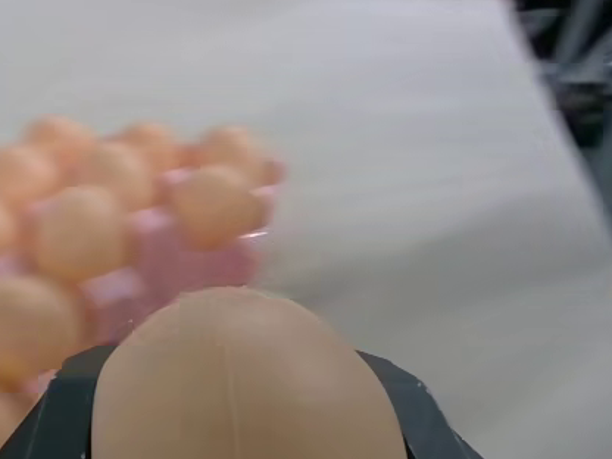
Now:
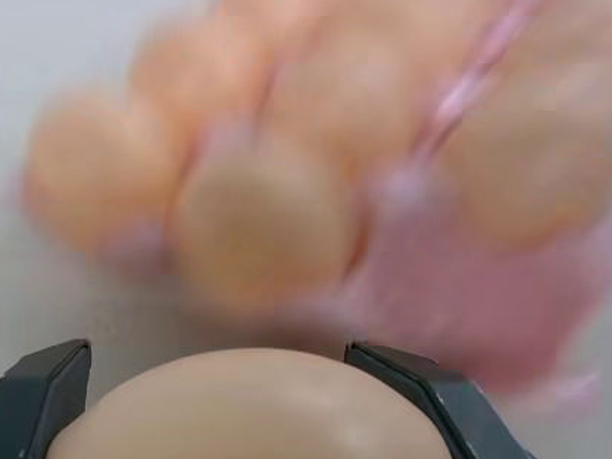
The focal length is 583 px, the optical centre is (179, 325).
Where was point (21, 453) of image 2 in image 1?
on the gripper
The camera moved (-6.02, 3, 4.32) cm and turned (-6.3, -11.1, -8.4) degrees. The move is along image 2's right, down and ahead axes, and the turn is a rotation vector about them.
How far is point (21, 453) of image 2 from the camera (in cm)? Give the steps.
In image 1: it moves with the camera, so can't triangulate
Estimated depth ≈ 6.4 cm
